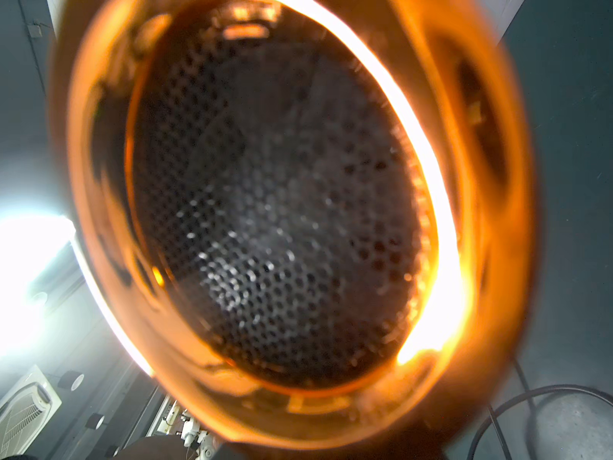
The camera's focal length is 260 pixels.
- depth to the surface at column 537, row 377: 233 mm
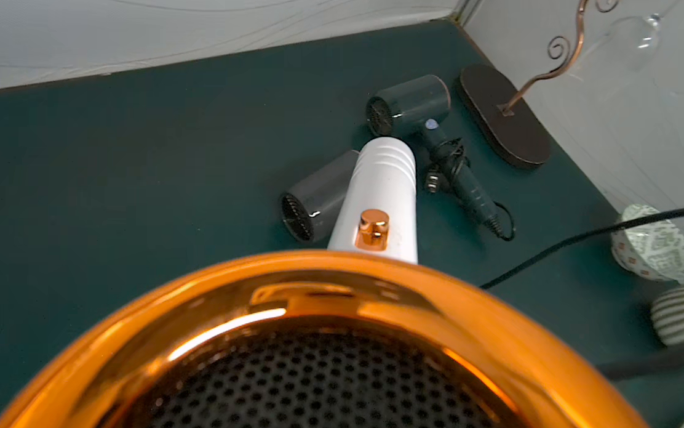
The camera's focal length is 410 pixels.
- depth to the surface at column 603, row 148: 775 mm
